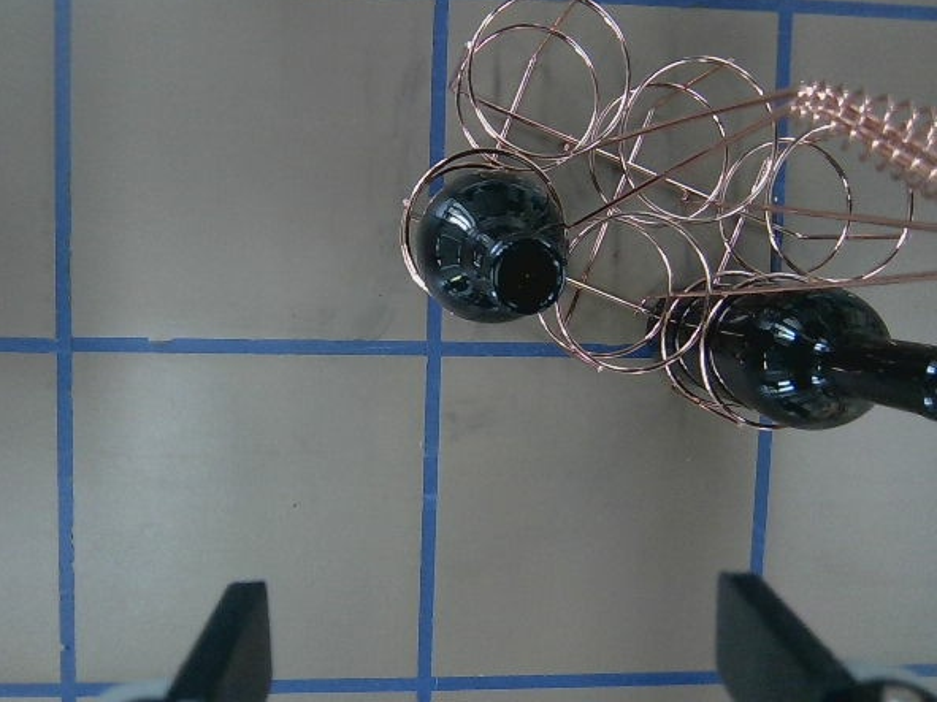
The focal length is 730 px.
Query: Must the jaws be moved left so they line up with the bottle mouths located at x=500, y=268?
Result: nope
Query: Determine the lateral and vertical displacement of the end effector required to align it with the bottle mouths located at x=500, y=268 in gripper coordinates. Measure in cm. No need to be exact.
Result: The gripper should go 1 centimetre right and 7 centimetres up.
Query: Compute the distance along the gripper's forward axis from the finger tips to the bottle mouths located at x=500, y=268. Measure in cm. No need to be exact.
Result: The bottle mouths located at x=500, y=268 is 9 centimetres ahead.
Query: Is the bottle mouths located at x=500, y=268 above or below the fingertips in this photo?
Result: The bottle mouths located at x=500, y=268 appears above the fingertips in the photo.
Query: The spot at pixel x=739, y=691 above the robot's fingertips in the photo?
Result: Nope.
